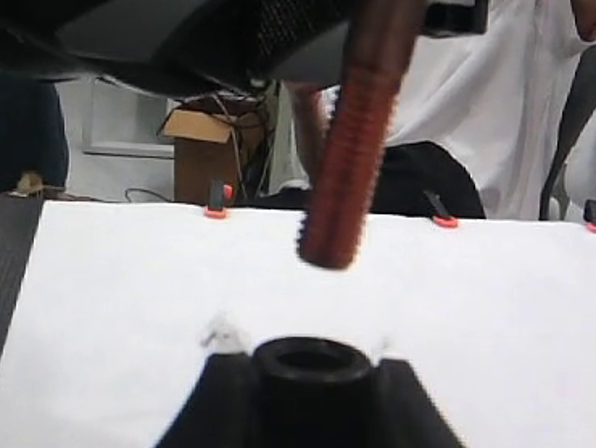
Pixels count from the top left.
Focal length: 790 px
- If I'm looking through this camera, how far away is the surface at x=195, y=145 (mm)?
= 2207
- Judging by depth only, is the surface at x=128, y=147 nearer to the viewer than the surface at x=577, y=224?
= no
- how far is the surface at x=593, y=274 from the surface at x=577, y=224 in real life
Give it in mm.
= 105
- Which is farther out, the surface at x=139, y=437 or the surface at x=593, y=274?
= surface at x=593, y=274
- depth from camera for the surface at x=432, y=211
Give it in mm.
= 677
- what depth is the surface at x=107, y=429 at
Give it in mm.
= 371
- Q: distance between the surface at x=128, y=147 and the surface at x=195, y=145 (mm)?
= 636
- The surface at x=432, y=211 from the surface at x=107, y=429, distance (mm)?
= 383
